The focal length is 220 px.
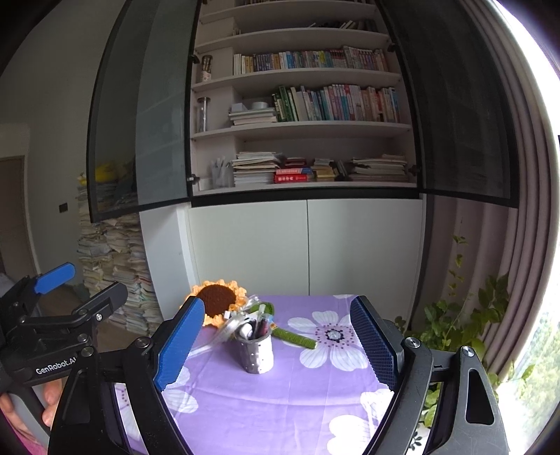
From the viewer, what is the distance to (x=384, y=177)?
2.915 feet

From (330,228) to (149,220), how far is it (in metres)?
0.801

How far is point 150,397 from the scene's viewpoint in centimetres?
4.6

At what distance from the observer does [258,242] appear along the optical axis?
900mm

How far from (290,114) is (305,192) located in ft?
1.316

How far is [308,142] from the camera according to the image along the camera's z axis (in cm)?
107.0

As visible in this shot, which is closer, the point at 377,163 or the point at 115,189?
the point at 115,189

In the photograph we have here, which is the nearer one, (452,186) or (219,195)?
(452,186)

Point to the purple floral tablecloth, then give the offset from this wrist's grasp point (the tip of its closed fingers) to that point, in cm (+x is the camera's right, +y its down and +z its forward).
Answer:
[280, 402], offset (0.2, 26.2, 18.5)

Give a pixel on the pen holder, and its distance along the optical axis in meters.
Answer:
(255, 352), 0.375 meters

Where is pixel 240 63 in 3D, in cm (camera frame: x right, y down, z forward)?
(-18.9, -88.4, 80.7)

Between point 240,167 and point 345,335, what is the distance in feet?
2.499

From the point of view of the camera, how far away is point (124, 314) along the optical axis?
1168 millimetres

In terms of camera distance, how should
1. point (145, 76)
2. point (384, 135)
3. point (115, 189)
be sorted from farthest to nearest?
point (384, 135) > point (145, 76) > point (115, 189)

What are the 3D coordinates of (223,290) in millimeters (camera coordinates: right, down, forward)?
(-162, 152, 619)

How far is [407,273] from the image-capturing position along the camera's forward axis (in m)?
0.863

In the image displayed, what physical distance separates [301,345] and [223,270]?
579 mm

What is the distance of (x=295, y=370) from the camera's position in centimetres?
39.6

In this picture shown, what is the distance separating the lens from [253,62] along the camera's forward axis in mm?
845
